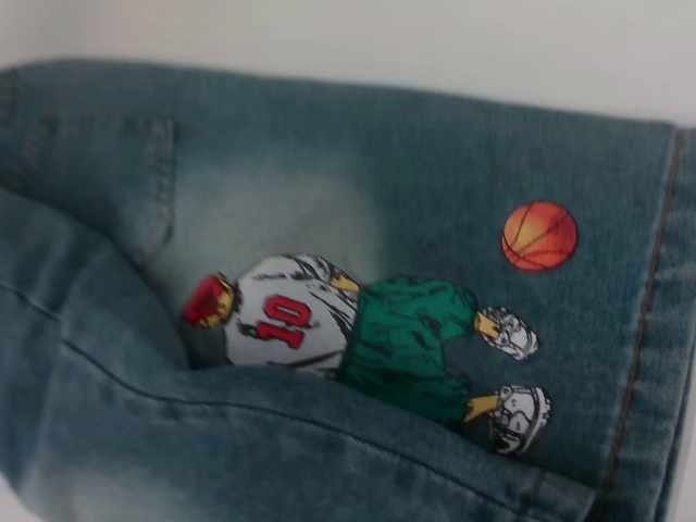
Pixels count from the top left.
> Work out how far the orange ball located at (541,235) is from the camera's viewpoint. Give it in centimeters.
The camera is 24.5 cm from the orange ball located at (541,235).
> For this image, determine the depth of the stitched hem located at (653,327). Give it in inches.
I'd estimate 8.6 in.
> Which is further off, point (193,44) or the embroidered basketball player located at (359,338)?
Point (193,44) is deeper.
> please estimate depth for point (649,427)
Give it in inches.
8.3 in.
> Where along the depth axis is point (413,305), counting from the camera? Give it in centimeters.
Depth: 26.1 cm.
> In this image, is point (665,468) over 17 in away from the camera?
No.
